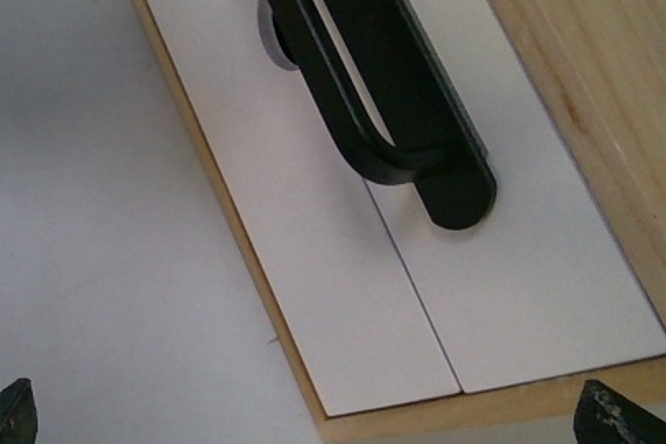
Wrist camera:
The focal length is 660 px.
Query: Is the drawer at <555, 260> left or right of the gripper, and by how much? Reply in plain English.
Result: Roughly 8.1cm to the right for the drawer at <555, 260>.
Query: What forward distance along the gripper's pointing direction separates the fingertips from the drawer at <555, 260>? Reply in plain English.
Result: Looks like 8.4cm.
